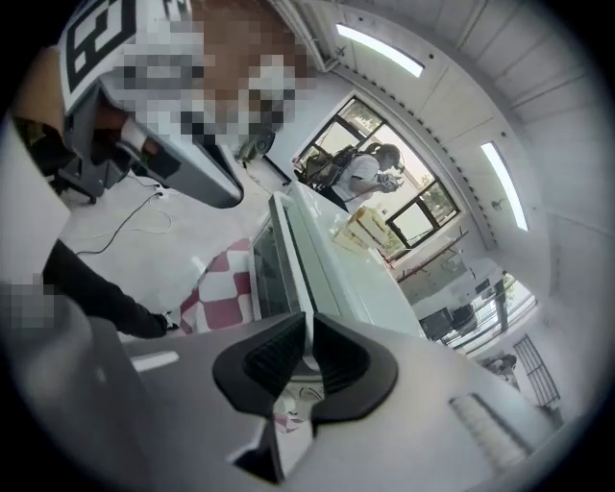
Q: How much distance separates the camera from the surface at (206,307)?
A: 0.8 feet
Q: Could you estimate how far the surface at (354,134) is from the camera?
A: 8.6 feet
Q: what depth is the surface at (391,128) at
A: 7.7 feet
